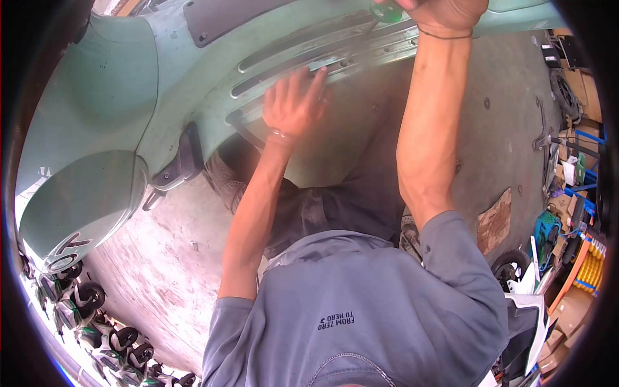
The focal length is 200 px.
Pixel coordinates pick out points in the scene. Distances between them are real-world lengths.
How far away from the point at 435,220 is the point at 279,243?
0.354 meters

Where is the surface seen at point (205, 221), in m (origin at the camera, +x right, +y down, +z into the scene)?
(-0.468, 0.131, 0.794)

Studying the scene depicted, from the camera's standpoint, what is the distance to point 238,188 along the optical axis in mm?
447

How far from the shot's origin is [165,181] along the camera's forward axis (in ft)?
1.036

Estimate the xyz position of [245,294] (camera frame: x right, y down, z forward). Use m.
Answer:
(-0.101, 0.160, 0.271)

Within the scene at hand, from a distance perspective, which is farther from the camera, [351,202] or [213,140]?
[351,202]

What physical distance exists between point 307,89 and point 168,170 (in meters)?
0.297

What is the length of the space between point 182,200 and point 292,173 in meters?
0.507

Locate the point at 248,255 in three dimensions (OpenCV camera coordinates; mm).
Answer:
(-104, 106, 311)

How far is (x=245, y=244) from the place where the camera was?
1.007 feet

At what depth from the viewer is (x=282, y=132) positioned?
0.332 metres

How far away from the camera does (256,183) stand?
1.113 ft

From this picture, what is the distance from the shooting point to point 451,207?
227 millimetres

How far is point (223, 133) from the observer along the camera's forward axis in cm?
31.0

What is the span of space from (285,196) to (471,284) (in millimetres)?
440

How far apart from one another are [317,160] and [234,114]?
1.422 ft

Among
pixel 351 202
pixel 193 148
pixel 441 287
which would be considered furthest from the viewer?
pixel 351 202

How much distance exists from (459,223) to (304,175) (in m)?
0.584

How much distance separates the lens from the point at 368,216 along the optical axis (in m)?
0.453

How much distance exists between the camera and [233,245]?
303 mm

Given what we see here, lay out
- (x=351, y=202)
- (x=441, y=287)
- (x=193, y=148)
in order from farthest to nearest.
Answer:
(x=351, y=202), (x=193, y=148), (x=441, y=287)

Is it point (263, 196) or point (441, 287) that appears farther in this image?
point (263, 196)

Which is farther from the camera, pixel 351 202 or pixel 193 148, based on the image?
pixel 351 202
